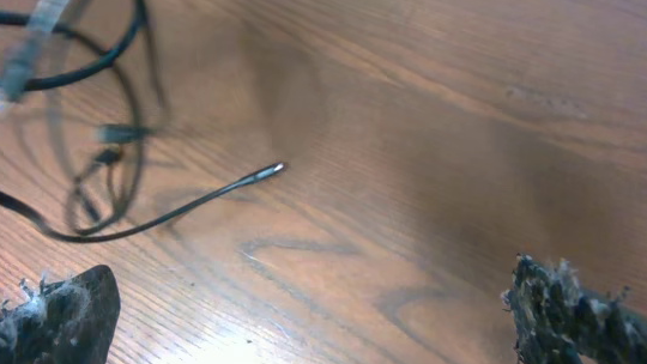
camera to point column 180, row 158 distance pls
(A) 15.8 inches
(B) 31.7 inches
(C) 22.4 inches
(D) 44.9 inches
A
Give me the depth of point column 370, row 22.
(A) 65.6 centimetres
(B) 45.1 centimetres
B
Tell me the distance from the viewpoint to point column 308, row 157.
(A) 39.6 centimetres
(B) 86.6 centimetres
A
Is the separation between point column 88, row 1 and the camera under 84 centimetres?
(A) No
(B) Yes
B
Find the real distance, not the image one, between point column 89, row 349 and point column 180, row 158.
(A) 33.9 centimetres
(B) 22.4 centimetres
A
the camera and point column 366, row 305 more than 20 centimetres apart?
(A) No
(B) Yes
B
